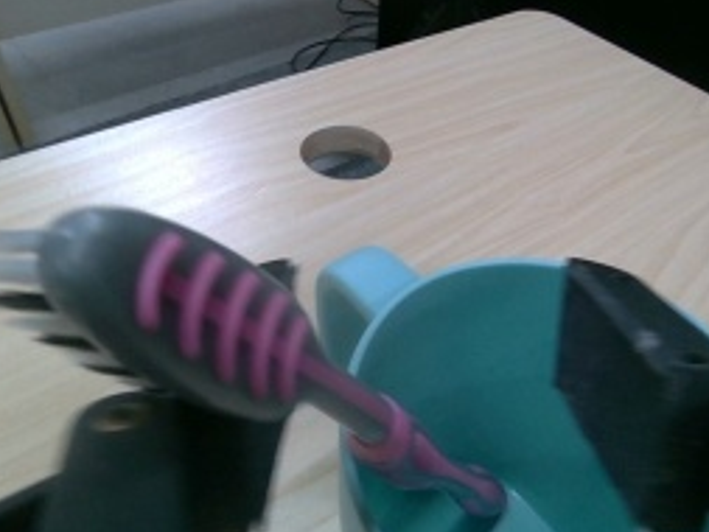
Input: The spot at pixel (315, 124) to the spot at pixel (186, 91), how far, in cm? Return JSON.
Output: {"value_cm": 135.6}
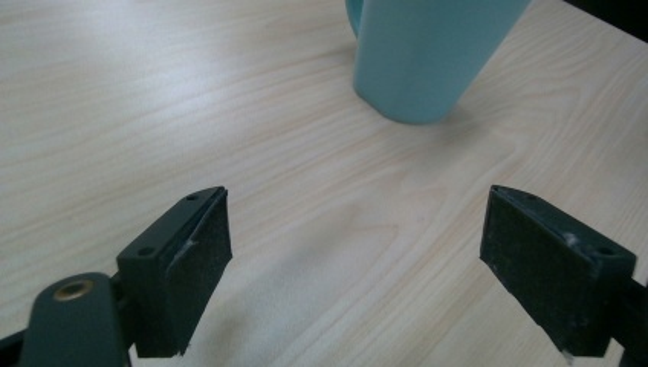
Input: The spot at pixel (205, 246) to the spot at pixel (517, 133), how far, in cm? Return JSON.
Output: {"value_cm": 22.7}
